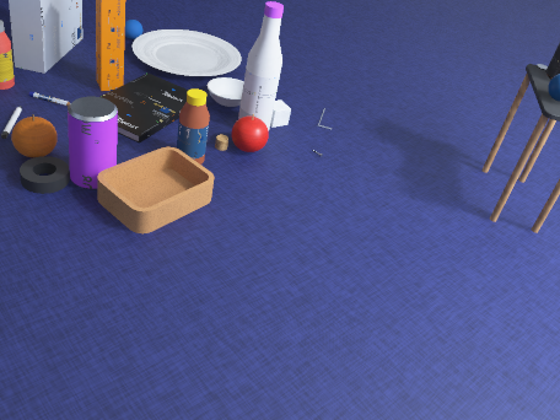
The box at (109, 32) sits 100.9 cm from the camera.
Of the plate at (187, 53) and the spot at (160, 179), the one sitting further away is the plate at (187, 53).
From where the picture was taken, the bottle at (193, 125) is about 89.2 cm away.
Of the spot at (139, 177) and the spot at (146, 55), the one in front from the camera's view is the spot at (139, 177).
As the crow flies, the plate at (187, 53) to the box at (109, 32) is 26.8 cm.
The bottle at (193, 125) and the book at (146, 106) are 18.6 cm apart.
The book at (146, 106) appears at a camera distance of 103.5 cm.
